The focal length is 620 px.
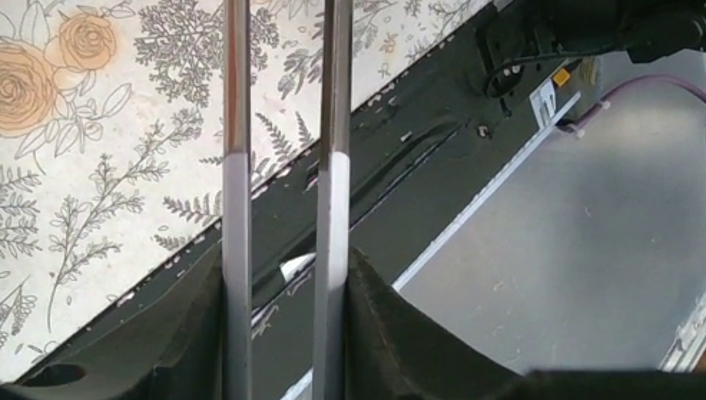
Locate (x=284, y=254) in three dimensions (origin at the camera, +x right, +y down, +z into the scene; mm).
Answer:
(-42, 32, 371)

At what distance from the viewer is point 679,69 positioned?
2.291ft

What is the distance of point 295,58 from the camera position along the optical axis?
1.176 feet

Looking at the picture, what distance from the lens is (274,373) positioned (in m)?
0.374

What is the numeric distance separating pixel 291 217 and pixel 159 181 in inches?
3.51

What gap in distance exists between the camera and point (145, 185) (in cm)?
30.6

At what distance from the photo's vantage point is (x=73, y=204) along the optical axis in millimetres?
284

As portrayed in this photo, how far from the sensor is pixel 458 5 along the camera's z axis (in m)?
0.448

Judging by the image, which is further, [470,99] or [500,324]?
[500,324]

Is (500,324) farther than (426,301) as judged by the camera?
Yes

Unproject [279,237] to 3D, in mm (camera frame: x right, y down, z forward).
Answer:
(-44, 22, 367)

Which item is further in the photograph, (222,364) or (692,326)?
(692,326)

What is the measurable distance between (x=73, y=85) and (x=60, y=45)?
19 mm

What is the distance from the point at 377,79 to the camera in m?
0.404

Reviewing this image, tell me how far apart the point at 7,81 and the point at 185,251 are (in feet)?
0.406

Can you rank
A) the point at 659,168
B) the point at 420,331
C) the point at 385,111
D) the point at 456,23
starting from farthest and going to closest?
the point at 659,168 > the point at 456,23 > the point at 385,111 > the point at 420,331

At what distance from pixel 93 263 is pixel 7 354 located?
5.6cm

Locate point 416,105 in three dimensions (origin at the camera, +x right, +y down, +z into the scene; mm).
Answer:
(42, -66, 429)

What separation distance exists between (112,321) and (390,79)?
231 millimetres

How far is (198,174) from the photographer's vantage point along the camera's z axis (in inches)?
12.81

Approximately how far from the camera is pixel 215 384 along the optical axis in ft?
0.348

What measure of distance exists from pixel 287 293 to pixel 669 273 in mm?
555

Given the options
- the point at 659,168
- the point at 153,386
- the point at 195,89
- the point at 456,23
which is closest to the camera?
the point at 153,386
